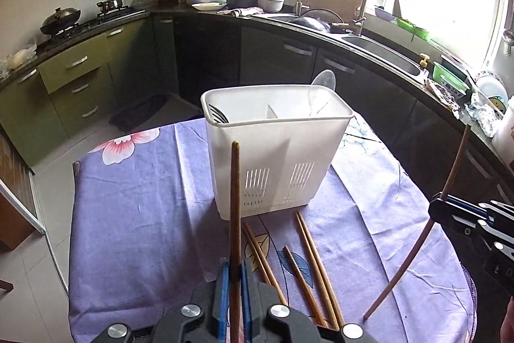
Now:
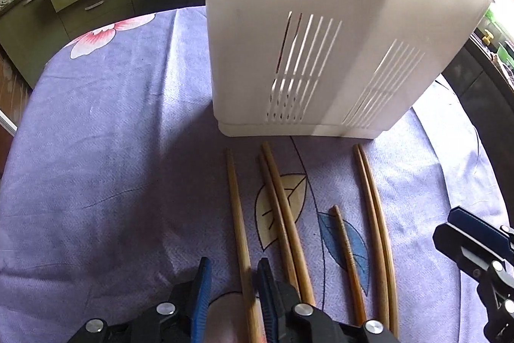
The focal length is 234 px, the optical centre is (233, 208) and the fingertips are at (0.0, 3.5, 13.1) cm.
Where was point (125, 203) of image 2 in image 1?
[178, 261]
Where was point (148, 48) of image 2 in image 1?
[165, 163]
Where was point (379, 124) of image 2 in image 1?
[305, 197]
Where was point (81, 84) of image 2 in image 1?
[124, 188]
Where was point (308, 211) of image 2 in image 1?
[271, 252]
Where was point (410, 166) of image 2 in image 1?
[333, 213]
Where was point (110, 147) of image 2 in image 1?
[160, 231]
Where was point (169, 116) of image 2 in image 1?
[192, 212]
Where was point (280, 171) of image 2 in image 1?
[254, 234]
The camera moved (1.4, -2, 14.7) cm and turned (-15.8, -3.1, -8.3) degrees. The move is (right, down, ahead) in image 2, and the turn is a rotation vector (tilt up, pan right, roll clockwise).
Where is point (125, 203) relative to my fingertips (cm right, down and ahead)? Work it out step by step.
Same point in image 1: (178, 261)
Lens distortion: small
Corrected for the turn = (178, 261) rotated by (15.8, 3.1, 8.3) degrees = (190, 188)
Disparity in x = 190 − 125 = 65 px
Pixels from centre = 190 − 233 = -43 px
Depth = (focal length × move right − pixels from centre × move ahead) ÷ disparity = (234 × 1.4 − (-43) × 14.7) ÷ 65 = (327.6 − (-632.1)) ÷ 65 = 959.7 ÷ 65 = 14.8 cm
Right of the camera ≈ -7.3 cm
Down from the camera ≈ -0.3 cm
Offset = (right, down, depth) − fingertips = (-7.3, -0.3, 14.8) − (0.0, 3.5, 13.1) = (-7.3, -3.8, 1.7) cm
Between the fingers? no
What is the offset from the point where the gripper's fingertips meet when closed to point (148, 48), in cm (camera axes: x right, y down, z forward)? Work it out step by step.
Same point in image 1: (165, 163)
Lens distortion: too large to triangulate
Depth ≈ 19.0 cm
Right of the camera ≈ -8.8 cm
Down from the camera ≈ -16.6 cm
Offset = (right, down, depth) − fingertips = (-8.8, -16.6, 19.0) − (0.0, 3.5, 13.1) = (-8.8, -20.1, 5.9) cm
Between the fingers? no
